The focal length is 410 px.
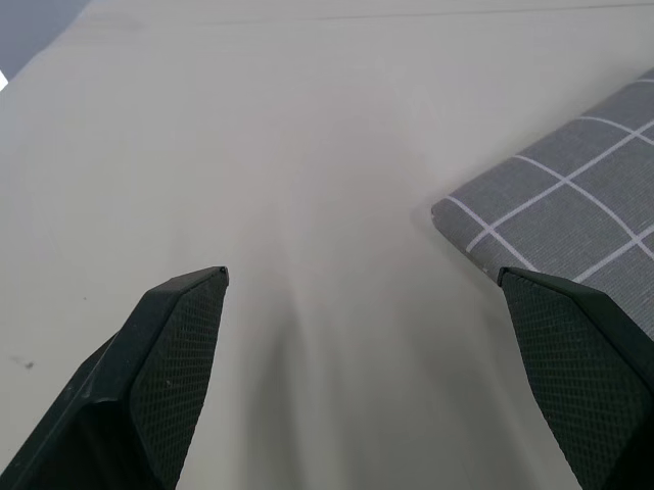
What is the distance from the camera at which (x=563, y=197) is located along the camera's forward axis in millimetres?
156

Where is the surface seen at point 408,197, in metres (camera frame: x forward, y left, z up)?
(0.179, -0.036, 0.022)

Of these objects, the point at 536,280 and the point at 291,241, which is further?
the point at 291,241

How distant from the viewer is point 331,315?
0.146 meters

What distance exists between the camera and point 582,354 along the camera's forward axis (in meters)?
0.069

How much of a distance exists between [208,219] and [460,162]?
118 millimetres

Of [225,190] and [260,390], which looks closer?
[260,390]

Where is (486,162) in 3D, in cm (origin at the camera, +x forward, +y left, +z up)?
(18.9, -7.5, 4.0)

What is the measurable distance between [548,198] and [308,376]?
114 millimetres

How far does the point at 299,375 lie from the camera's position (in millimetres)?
133

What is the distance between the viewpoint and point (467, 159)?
19.1 centimetres

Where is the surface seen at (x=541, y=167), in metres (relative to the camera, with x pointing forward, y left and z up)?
(0.170, -0.091, 0.034)

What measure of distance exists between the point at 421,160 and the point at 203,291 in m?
0.139

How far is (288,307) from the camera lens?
5.85 inches

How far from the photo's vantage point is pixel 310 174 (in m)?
0.193

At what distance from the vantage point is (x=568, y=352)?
0.074 m

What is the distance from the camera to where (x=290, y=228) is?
0.172 meters

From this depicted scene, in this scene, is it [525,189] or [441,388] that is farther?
[525,189]

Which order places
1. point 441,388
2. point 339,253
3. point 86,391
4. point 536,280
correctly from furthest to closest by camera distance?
point 339,253, point 441,388, point 536,280, point 86,391

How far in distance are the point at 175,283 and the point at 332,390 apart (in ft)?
0.226

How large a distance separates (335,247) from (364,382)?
0.184ft

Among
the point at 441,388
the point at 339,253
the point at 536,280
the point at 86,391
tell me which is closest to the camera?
the point at 86,391

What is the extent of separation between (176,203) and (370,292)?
0.321 feet
